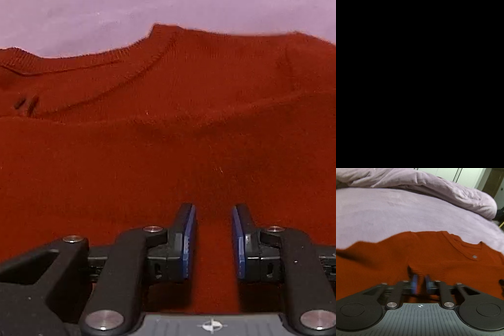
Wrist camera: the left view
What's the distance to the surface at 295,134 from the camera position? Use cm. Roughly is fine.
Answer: 17
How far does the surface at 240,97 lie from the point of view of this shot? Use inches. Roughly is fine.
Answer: 8
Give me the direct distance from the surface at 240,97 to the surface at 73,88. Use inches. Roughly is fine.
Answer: 4
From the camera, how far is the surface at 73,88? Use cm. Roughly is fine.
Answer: 24
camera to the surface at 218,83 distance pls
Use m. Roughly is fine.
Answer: 0.21
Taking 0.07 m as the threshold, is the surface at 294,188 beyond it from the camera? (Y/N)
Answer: Y
